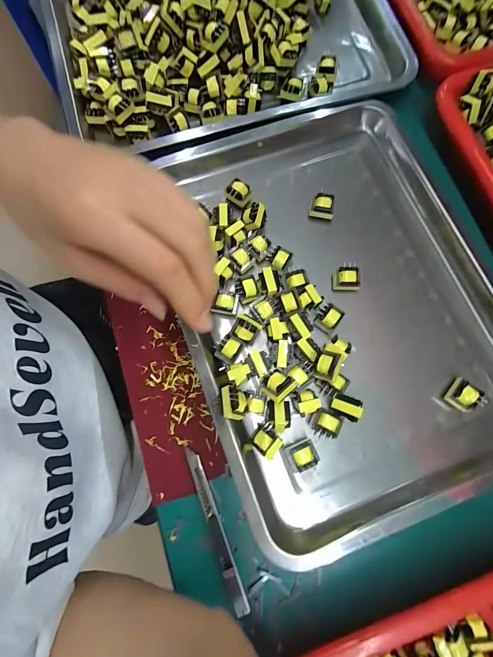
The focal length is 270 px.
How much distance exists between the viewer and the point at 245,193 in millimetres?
281

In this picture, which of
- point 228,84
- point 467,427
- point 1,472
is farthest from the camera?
point 228,84

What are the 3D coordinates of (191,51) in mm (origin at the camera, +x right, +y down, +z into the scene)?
(-59, -299, 294)

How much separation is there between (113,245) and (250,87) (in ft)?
0.926

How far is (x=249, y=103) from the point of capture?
0.296m

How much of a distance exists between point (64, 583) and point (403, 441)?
0.319 meters

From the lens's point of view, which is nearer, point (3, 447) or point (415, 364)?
point (3, 447)

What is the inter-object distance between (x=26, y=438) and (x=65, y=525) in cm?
8.6

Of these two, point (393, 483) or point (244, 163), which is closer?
point (393, 483)

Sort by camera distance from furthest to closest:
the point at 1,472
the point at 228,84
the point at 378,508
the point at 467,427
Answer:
1. the point at 228,84
2. the point at 467,427
3. the point at 378,508
4. the point at 1,472

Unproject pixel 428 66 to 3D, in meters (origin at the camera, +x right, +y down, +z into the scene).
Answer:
(0.206, -0.296, 0.308)

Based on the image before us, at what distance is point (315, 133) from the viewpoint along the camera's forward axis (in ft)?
0.993

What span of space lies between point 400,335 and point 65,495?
0.340 metres

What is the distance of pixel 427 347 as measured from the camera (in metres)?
0.266

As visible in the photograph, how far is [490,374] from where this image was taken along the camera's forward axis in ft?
0.833

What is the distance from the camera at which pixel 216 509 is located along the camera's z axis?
23.3 centimetres

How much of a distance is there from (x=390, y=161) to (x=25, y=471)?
437 mm

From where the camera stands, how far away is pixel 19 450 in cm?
20.4

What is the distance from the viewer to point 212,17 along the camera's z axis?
0.279 meters

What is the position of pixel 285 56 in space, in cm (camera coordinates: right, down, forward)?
(4.2, -29.3, 29.4)

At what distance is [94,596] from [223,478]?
0.520 ft

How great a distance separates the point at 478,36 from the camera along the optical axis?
1.019ft
